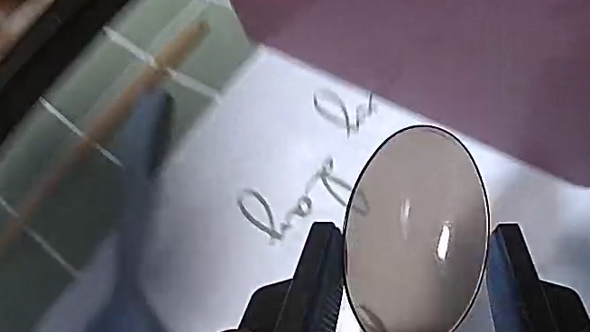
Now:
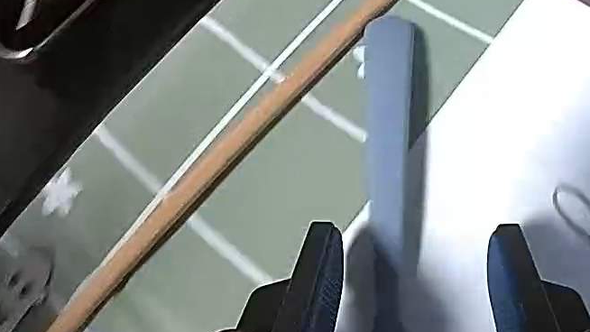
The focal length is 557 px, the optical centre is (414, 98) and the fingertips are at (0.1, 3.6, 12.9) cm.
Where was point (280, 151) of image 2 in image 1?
[83, 185]
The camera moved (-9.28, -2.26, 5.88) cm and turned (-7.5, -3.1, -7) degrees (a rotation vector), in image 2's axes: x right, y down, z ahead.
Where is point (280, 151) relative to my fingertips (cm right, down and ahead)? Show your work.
Same point in image 1: (83, 185)
Lens distortion: too large to triangulate
Estimated depth ≈ 15.2 cm
Right of the camera = (x - centre x) · depth / focal length = (280 - 414) · 15.2 / 557 = -3.7 cm
Down from the camera = (y - centre y) · depth / focal length = (151 - 98) · 15.2 / 557 = 1.4 cm
Offset = (right, down, depth) - fingertips = (-3.7, 1.4, 15.2) - (0.1, 3.6, 12.9) = (-3.8, -2.2, 2.3) cm
Is that point where the fingertips would close? no
